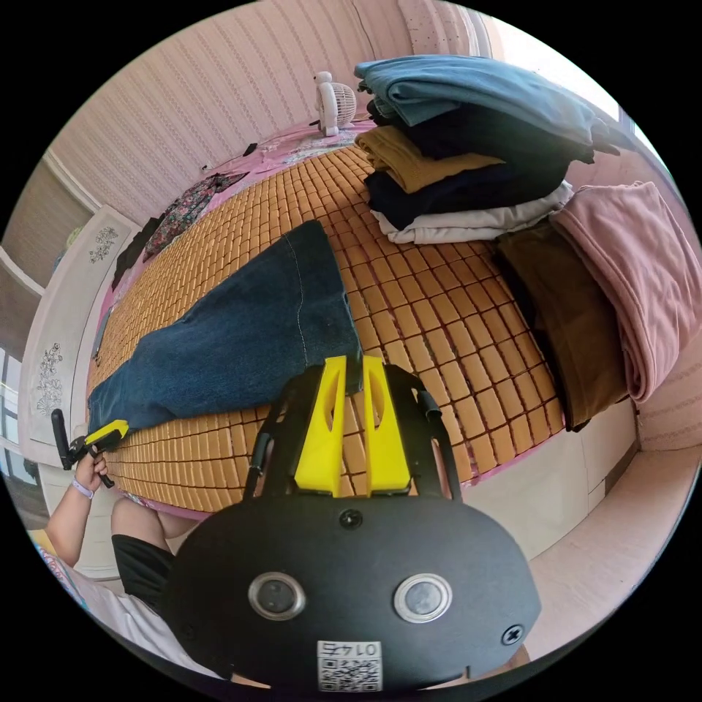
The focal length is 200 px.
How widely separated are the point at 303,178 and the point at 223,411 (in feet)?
1.816

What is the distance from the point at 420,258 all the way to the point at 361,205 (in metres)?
0.167

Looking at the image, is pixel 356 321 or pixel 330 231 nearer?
pixel 356 321

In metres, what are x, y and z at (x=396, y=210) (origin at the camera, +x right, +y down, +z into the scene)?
(0.051, -0.168, 0.196)

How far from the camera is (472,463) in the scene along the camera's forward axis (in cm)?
16.1

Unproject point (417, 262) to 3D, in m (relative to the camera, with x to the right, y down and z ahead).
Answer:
(0.084, -0.122, 0.237)

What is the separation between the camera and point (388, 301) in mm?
229

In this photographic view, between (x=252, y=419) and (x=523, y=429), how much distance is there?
0.981 ft

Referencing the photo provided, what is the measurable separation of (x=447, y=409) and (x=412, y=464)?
141 millimetres

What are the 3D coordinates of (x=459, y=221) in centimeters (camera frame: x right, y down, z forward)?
(14.0, -17.7, 21.1)

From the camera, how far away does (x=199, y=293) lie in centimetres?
34.5

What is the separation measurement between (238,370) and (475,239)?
0.353 meters

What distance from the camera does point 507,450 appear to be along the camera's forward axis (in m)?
0.155

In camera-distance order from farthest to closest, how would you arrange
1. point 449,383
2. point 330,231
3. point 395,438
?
point 330,231, point 449,383, point 395,438

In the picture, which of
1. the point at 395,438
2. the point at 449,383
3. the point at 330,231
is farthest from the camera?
the point at 330,231

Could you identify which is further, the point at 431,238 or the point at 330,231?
the point at 330,231

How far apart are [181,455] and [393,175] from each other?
1.624ft

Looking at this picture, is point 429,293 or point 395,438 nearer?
point 395,438

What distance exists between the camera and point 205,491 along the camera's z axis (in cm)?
21.0

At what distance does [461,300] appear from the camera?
209mm

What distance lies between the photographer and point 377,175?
246mm

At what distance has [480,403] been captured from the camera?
0.175 metres

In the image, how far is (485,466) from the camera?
157 millimetres
